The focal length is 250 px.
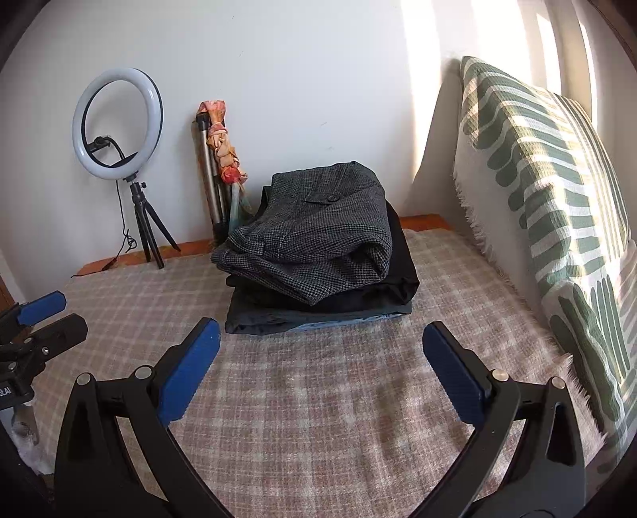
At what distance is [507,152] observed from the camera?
13.01 inches

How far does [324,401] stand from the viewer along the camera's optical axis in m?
0.230

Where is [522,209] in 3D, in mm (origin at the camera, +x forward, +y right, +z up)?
(328, 366, 77)

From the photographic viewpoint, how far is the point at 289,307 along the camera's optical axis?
0.280 metres

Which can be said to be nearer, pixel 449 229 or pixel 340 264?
pixel 340 264

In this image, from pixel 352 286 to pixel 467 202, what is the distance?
1.144 ft

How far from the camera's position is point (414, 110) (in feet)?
1.489

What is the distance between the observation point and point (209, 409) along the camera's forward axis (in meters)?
0.221

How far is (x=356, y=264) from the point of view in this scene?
10.42 inches

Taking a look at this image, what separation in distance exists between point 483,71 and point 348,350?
0.579m

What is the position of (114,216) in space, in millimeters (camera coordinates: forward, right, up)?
(525, -592, 102)

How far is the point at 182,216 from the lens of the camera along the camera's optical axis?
1.815ft

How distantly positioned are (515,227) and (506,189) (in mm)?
73

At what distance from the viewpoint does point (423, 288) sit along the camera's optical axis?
36.3 centimetres

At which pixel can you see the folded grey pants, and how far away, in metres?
(314, 235), 0.280 metres

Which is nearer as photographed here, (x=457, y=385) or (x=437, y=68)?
(x=457, y=385)

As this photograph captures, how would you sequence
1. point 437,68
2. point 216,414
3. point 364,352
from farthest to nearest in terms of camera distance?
point 437,68 → point 364,352 → point 216,414

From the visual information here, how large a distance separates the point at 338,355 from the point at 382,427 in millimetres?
107

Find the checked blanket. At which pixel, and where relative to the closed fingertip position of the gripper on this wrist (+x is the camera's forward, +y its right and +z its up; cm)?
[318, 418], offset (8.3, -0.2, -13.5)
